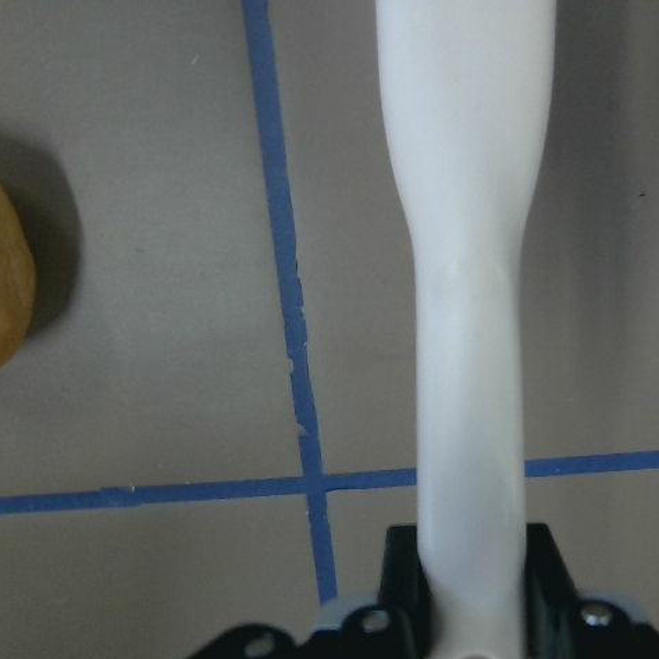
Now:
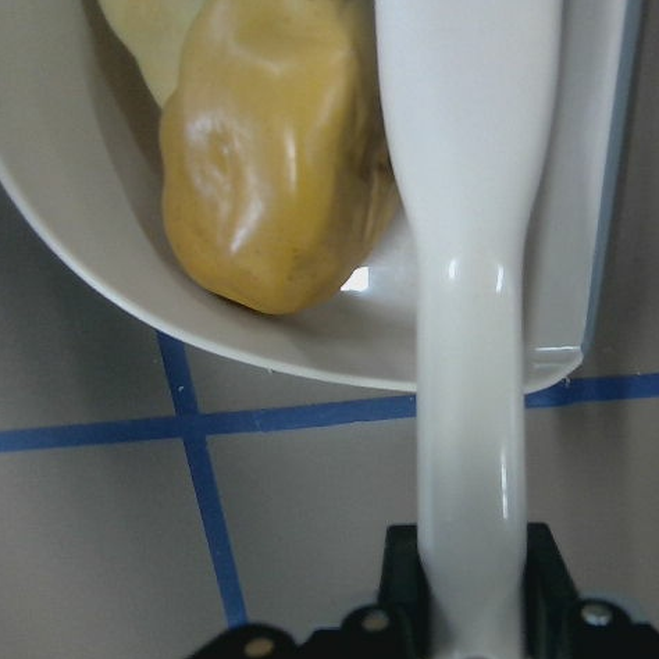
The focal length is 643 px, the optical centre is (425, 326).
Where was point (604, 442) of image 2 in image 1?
[172, 534]
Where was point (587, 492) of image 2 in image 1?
[165, 570]
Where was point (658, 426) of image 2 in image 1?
[212, 522]
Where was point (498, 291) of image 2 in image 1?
moved
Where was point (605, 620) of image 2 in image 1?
on the gripper
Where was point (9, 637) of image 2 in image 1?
out of view
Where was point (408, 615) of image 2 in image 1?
on the gripper
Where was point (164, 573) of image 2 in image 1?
out of view
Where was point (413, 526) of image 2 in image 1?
on the gripper
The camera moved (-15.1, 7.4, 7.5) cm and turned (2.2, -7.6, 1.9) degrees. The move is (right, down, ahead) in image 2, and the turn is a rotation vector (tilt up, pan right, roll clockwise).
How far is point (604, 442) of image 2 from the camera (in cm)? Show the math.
Same point in image 1: (172, 534)
Lens distortion: small
With the camera's turn undone = (172, 534) rotated by (-2.2, 7.6, -1.9) degrees = (271, 559)
Disparity in x = 271 − 604 = -333 px
Pixels from centre = 271 − 425 = -154 px
Depth = (focal length × move right − pixels from centre × move ahead) / disparity = (643 × (-15.1) − (-154) × 7.5) / (-333) = (-9709.3 − (-1155)) / (-333) = -8554.3 / (-333) = 25.7 cm
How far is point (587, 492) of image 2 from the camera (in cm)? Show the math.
Same point in image 1: (165, 570)
Lens distortion: small
With the camera's turn undone = (165, 570) rotated by (-2.2, 7.6, -1.9) degrees = (265, 595)
Disparity in x = 265 − 587 = -322 px
Pixels from centre = 265 − 425 = -160 px
Depth = (focal length × move right − pixels from centre × move ahead) / disparity = (643 × (-15.1) − (-160) × 7.5) / (-322) = (-9709.3 − (-1200)) / (-322) = -8509.3 / (-322) = 26.4 cm
